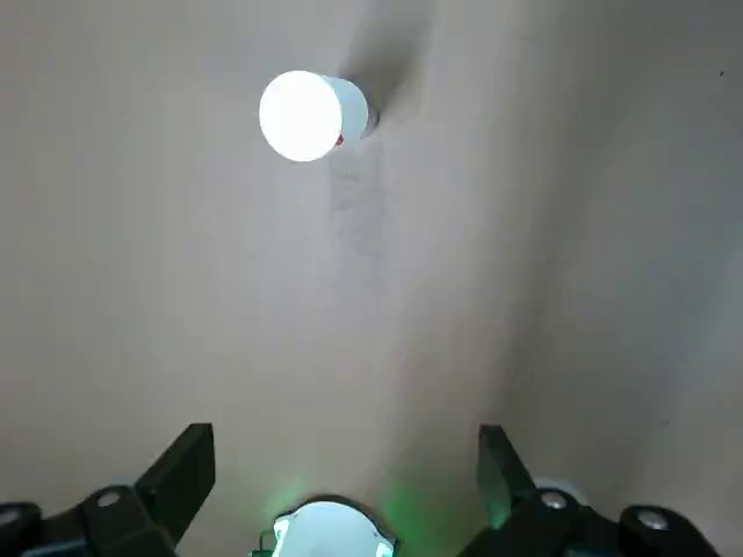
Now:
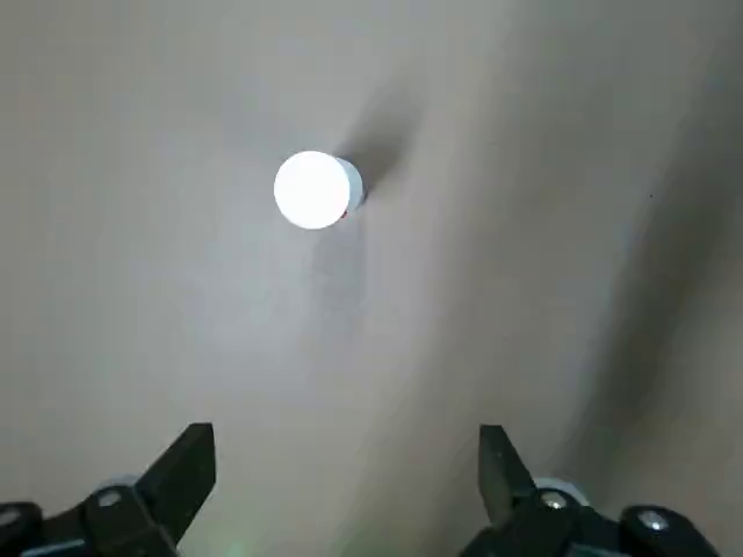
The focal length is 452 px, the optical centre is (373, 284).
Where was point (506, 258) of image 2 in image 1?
[542, 171]
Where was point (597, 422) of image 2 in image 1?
[657, 345]
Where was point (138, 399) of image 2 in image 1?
[182, 355]
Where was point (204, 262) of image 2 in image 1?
[221, 213]
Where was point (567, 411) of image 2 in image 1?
[621, 335]
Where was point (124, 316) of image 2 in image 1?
[154, 275]
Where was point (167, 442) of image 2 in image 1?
[215, 393]
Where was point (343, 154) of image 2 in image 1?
[344, 74]
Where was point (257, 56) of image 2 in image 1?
out of view
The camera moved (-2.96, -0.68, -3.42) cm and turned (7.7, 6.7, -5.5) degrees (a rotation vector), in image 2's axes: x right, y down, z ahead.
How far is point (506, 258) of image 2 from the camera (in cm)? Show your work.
Match in image 1: (542, 171)
Lens distortion: small
With the camera's turn undone = (542, 171) rotated by (-7.7, -6.7, 5.5) degrees = (488, 250)
Shift in x = 488 - 506 = -18 px
Pixels from centre = 488 - 373 = 115 px
Depth = (focal length × move right - pixels from centre × move ahead) / shift = (452 × (-2.96) - 115 × (-3.42)) / (-18) = (-1337.92 - (-393.3)) / (-18) = -944.62 / (-18) = 52.5 cm
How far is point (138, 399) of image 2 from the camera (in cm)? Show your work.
Match in image 1: (182, 355)
Lens distortion: small
With the camera's turn undone = (182, 355) rotated by (-7.7, -6.7, 5.5) degrees = (100, 402)
Shift in x = 100 - 138 = -38 px
Pixels from centre = 100 - 373 = -273 px
Depth = (focal length × move right - pixels from centre × move ahead) / shift = (452 × (-2.96) - (-273) × (-3.42)) / (-38) = (-1337.92 - 933.66) / (-38) = -2271.58 / (-38) = 59.8 cm
